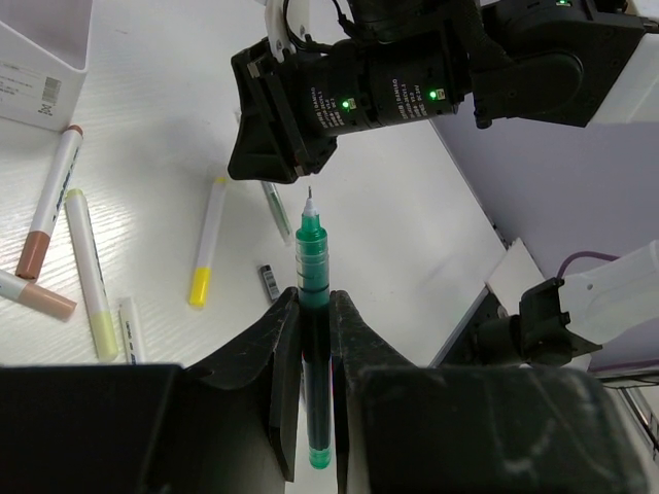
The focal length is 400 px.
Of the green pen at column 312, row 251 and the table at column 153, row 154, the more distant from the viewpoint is the table.
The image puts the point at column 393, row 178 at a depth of 0.56 meters.
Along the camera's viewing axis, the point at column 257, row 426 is 0.06 meters out.
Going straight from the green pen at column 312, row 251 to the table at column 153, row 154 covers 0.28 meters.
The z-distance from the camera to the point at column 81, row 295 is 0.27 meters.
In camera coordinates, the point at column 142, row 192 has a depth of 0.33 meters.
